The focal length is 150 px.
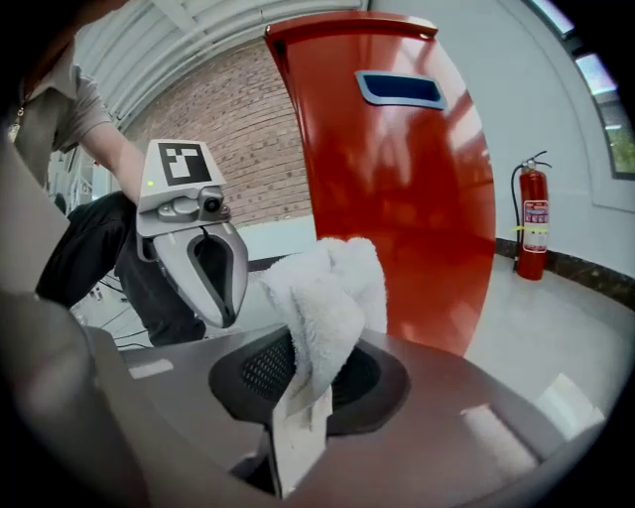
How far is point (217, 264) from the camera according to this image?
150 millimetres

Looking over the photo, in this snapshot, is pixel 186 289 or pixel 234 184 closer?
pixel 186 289

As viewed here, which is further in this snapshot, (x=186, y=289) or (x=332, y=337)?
(x=186, y=289)

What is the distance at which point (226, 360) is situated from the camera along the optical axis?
51mm

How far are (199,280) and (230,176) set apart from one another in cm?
127.4

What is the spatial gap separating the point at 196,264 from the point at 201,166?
106mm

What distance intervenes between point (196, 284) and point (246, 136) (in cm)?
135.9

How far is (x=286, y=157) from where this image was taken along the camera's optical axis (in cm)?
100.8

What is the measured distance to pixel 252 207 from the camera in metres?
1.105

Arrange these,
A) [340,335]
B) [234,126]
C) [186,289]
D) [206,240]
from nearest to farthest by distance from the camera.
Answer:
[340,335] → [186,289] → [206,240] → [234,126]

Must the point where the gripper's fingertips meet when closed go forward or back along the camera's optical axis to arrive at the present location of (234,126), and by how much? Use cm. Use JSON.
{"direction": "forward", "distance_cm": 85.1}

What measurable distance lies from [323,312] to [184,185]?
0.163 m

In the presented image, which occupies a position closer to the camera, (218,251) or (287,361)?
(287,361)

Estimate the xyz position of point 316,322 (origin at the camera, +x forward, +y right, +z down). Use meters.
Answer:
(0.077, 0.000, 0.040)

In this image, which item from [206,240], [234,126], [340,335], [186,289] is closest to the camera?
[340,335]

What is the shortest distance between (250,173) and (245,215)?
0.340 m

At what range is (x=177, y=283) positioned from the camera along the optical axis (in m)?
0.099

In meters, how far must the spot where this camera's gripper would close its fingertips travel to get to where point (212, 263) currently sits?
0.125

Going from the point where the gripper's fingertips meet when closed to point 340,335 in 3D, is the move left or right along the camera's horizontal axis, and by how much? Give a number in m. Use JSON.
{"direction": "right", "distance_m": 0.021}

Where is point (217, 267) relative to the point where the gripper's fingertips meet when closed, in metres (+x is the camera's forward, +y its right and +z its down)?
(0.044, -0.103, -0.033)

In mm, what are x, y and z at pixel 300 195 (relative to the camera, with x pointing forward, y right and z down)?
(1067, -113, -395)

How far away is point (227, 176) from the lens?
105.7cm

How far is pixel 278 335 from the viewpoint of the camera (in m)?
0.080

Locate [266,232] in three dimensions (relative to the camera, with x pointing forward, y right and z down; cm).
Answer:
(110.6, -37.3, -12.7)

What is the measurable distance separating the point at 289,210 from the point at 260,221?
0.811ft

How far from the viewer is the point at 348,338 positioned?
72 mm

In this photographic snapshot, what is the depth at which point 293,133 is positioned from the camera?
963 mm
